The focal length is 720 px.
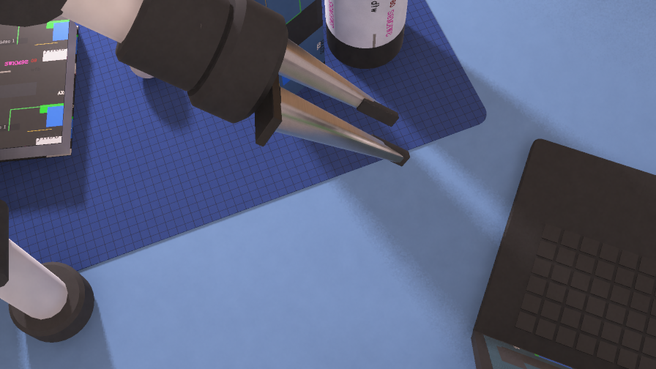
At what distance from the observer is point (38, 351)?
689 mm

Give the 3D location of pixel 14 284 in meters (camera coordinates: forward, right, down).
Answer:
(0.581, -0.253, 0.081)

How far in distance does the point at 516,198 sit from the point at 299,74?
32.8 centimetres

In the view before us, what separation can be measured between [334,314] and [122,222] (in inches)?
9.38

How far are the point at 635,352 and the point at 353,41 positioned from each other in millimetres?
411

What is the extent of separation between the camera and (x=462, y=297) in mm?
698

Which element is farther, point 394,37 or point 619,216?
point 394,37

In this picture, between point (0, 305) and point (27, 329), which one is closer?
point (27, 329)

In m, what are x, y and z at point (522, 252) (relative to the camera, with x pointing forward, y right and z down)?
(0.703, 0.190, 0.067)

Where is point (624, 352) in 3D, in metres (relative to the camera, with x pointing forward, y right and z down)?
(0.660, 0.272, 0.154)

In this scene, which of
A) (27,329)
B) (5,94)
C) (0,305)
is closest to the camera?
(27,329)

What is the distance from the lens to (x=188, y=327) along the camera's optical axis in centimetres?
69.4

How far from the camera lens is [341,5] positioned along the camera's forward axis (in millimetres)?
719

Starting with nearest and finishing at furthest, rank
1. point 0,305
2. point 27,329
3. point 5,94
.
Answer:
point 27,329 → point 0,305 → point 5,94

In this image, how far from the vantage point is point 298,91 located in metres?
0.80

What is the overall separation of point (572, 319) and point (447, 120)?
243 mm

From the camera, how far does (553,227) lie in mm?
712

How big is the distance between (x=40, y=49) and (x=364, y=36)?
358 mm

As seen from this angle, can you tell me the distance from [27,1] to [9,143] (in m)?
0.40

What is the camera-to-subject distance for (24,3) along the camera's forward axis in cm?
39.3

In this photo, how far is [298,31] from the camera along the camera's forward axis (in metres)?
0.71

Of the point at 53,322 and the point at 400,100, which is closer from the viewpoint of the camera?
the point at 53,322

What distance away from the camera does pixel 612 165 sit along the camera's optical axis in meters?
0.74
